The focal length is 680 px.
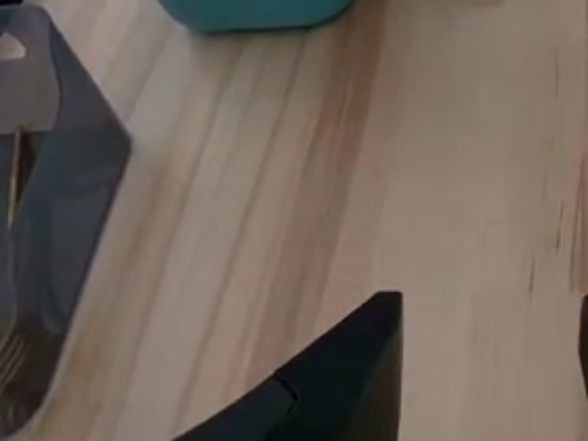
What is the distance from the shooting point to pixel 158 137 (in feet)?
1.311

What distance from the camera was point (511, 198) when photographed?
0.299m

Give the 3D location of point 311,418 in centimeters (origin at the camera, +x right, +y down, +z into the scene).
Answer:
(0.2, 1.9, 6.7)

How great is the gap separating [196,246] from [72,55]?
0.114 meters

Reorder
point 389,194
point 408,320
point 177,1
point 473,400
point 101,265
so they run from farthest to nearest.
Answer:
point 177,1 > point 101,265 > point 389,194 > point 408,320 > point 473,400

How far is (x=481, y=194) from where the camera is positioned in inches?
12.06

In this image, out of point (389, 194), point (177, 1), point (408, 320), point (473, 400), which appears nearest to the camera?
point (473, 400)

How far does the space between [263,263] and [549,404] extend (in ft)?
0.479

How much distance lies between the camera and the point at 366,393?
7.5cm

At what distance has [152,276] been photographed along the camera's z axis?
13.72 inches

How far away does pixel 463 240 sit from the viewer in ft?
0.976

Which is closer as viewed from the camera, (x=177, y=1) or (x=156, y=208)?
(x=156, y=208)

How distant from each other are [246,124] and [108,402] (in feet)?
0.508

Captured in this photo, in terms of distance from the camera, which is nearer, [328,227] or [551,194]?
[551,194]

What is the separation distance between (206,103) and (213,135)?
25 millimetres

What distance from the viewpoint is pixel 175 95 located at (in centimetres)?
41.3

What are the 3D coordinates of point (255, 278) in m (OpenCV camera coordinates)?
(-0.016, 0.027, 0.327)

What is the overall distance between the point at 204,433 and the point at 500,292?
0.233 m

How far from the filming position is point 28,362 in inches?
12.95

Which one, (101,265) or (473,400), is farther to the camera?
(101,265)

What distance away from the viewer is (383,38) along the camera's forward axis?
1.255 ft

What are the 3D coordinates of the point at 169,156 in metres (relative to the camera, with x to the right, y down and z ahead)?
(-0.064, -0.035, 0.388)

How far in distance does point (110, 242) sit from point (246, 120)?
0.094 metres
